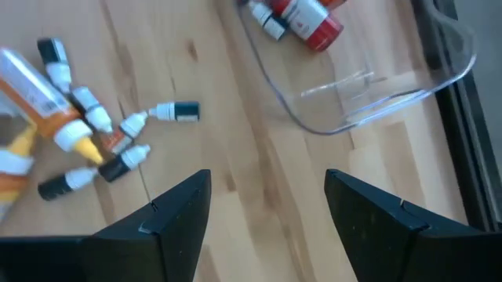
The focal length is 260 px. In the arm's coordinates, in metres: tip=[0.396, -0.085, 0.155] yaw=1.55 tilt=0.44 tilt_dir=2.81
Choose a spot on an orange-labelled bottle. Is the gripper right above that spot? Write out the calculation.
Orange-labelled bottle: at (32, 96)
Going straight down, the gripper lands at: (238, 166)
Gap right in the image ≈ -0.175 m
Gap up in the image ≈ 0.060 m
Image right, in the arm's axes = (cos(yaw), sin(yaw)) = (cos(1.55), sin(1.55)) = (0.021, 1.000)
Image up, in the arm's axes = (-sin(yaw), cos(yaw)) = (-1.000, 0.021)
Move = gap right · image right + gap up · image up = -0.175 · (0.021, 1.000) + 0.060 · (-1.000, 0.021) = (-0.064, -0.174) m
New position = tip + move = (0.396, -0.085) + (-0.064, -0.174) = (0.332, -0.259) m
Distance to move = √((-0.064)² + (-0.174)²) = 0.185 m
Lined up (within 0.02 m)? 0.185 ≥ 0.02, so no
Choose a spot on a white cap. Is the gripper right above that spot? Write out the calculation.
White cap: at (75, 130)
Going straight down, the gripper lands at: (238, 166)
Gap right in the image ≈ -0.146 m
Gap up in the image ≈ 0.034 m
Image right, in the arm's axes = (cos(yaw), sin(yaw)) = (cos(1.55), sin(1.55)) = (0.021, 1.000)
Image up, in the arm's axes = (-sin(yaw), cos(yaw)) = (-1.000, 0.021)
Move = gap right · image right + gap up · image up = -0.146 · (0.021, 1.000) + 0.034 · (-1.000, 0.021) = (-0.037, -0.145) m
New position = tip + move = (0.396, -0.085) + (-0.037, -0.145) = (0.359, -0.230) m
Distance to move = √((-0.037)² + (-0.145)²) = 0.150 m
Lined up (within 0.02 m)? 0.150 ≥ 0.02, so no
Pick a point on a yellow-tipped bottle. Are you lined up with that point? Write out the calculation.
Yellow-tipped bottle: at (16, 160)
Going straight down, the gripper lands at: (238, 166)
Gap right in the image ≈ -0.190 m
Gap up in the image ≈ 0.007 m
Image right, in the arm's axes = (cos(yaw), sin(yaw)) = (cos(1.55), sin(1.55)) = (0.021, 1.000)
Image up, in the arm's axes = (-sin(yaw), cos(yaw)) = (-1.000, 0.021)
Move = gap right · image right + gap up · image up = -0.190 · (0.021, 1.000) + 0.007 · (-1.000, 0.021) = (-0.011, -0.190) m
New position = tip + move = (0.396, -0.085) + (-0.011, -0.190) = (0.385, -0.275) m
Distance to move = √((-0.011)² + (-0.190)²) = 0.190 m
Lined up (within 0.02 m)? 0.190 ≥ 0.02, so no
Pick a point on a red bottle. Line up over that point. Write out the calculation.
Red bottle: at (314, 24)
Going straight down, the gripper lands at: (238, 166)
Gap right in the image ≈ 0.074 m
Gap up in the image ≈ 0.145 m
Image right, in the arm's axes = (cos(yaw), sin(yaw)) = (cos(1.55), sin(1.55)) = (0.021, 1.000)
Image up, in the arm's axes = (-sin(yaw), cos(yaw)) = (-1.000, 0.021)
Move = gap right · image right + gap up · image up = 0.074 · (0.021, 1.000) + 0.145 · (-1.000, 0.021) = (-0.143, 0.077) m
New position = tip + move = (0.396, -0.085) + (-0.143, 0.077) = (0.253, -0.008) m
Distance to move = √((-0.143)² + 0.077²) = 0.162 m
Lined up to begin with (within 0.02 m)? 0.162 ≥ 0.02, so no
